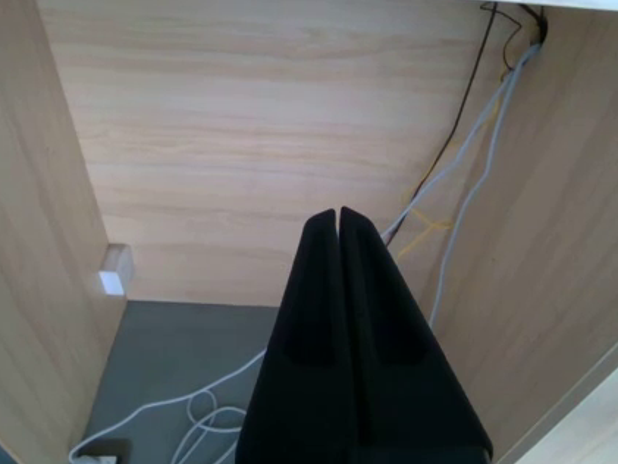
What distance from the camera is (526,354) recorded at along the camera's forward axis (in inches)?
26.24

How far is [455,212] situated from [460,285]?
0.151 meters

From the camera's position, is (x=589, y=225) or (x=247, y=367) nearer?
(x=589, y=225)

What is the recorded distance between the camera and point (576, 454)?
24.64 inches

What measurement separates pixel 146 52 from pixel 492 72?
534 millimetres

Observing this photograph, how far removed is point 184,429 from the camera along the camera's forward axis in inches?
39.15

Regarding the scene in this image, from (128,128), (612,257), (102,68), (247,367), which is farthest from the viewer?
(247,367)

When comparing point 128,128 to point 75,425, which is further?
point 75,425

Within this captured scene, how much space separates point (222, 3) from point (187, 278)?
0.617 metres

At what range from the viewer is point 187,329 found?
3.712 ft

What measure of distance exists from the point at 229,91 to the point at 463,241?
49.4cm

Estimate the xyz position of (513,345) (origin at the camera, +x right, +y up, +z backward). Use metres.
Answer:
(0.295, -0.166, -0.706)

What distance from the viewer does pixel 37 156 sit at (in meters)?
0.739

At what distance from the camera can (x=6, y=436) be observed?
2.322 feet

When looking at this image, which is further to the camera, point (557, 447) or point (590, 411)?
point (557, 447)

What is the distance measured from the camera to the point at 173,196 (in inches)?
37.43

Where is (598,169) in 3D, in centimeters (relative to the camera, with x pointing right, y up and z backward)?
(33.0, 7.1, -56.1)

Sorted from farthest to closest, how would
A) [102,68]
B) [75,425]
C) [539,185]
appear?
[75,425], [102,68], [539,185]

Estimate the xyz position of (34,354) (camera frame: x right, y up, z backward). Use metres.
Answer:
(-0.435, -0.195, -0.764)

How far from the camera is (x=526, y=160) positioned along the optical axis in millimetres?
712

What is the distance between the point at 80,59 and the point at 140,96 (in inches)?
3.98

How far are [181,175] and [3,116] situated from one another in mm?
318

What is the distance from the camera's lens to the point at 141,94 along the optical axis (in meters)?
0.804
